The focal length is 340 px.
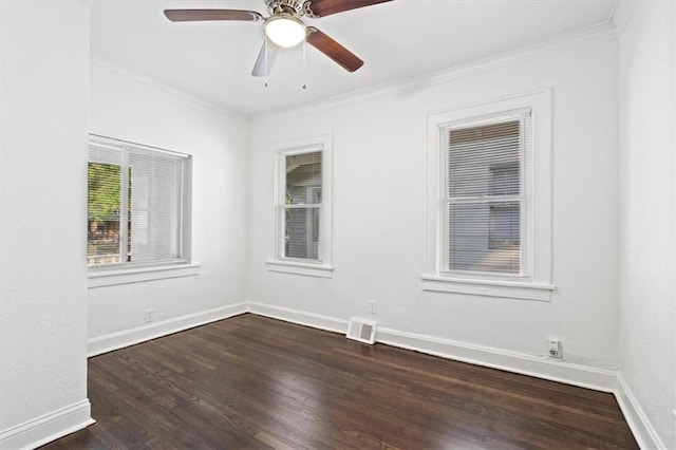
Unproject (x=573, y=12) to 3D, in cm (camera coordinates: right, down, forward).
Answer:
(167, -151, 240)

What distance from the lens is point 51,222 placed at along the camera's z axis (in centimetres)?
196

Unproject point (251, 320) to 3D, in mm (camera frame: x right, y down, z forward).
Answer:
(-1109, 1231, 4359)

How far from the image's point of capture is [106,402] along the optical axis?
2.33 metres

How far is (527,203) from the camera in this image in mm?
2945

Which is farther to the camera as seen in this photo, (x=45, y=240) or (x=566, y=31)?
(x=566, y=31)

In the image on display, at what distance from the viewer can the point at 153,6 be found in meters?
2.38

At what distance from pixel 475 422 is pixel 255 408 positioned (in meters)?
1.45

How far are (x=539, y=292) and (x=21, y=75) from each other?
379cm

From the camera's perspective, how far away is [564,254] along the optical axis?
274cm

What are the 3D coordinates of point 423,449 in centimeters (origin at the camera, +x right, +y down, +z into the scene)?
(47, 125, 189)

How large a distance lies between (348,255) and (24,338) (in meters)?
2.77

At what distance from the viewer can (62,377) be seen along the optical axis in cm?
201

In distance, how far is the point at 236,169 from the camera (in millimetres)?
4656

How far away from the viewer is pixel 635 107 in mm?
2162

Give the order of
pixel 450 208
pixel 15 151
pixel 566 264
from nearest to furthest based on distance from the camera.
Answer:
pixel 15 151 → pixel 566 264 → pixel 450 208

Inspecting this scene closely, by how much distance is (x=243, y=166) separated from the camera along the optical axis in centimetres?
476

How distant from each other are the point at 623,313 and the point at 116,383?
377cm

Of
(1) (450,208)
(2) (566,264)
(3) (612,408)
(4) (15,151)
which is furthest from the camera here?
(1) (450,208)

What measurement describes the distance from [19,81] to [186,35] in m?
1.28

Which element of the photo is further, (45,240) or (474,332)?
(474,332)

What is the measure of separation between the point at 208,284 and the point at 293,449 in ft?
9.29

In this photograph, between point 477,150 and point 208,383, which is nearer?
point 208,383
